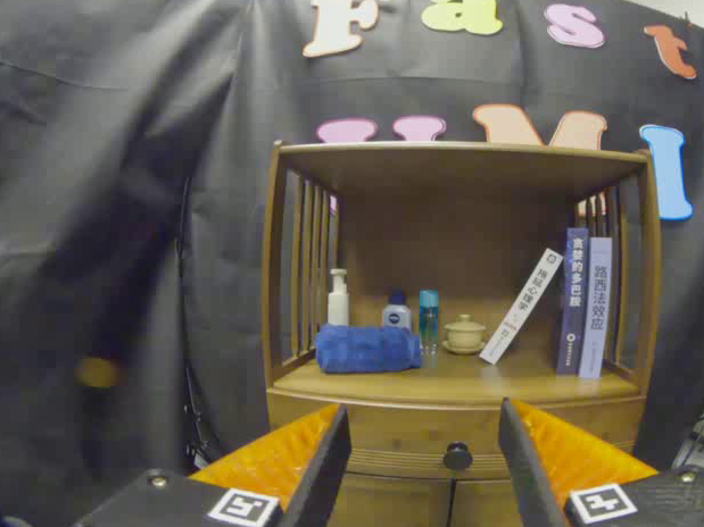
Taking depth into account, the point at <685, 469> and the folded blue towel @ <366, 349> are 53.1 centimetres apart.
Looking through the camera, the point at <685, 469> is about 5.1 centimetres away.
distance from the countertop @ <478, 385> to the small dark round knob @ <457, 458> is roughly 14.9 centimetres
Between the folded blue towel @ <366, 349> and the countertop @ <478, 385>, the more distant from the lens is the folded blue towel.
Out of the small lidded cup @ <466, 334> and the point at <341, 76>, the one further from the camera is the point at <341, 76>.
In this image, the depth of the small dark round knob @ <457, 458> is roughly 37.3 centimetres.
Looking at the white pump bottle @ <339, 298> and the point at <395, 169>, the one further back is the white pump bottle @ <339, 298>.
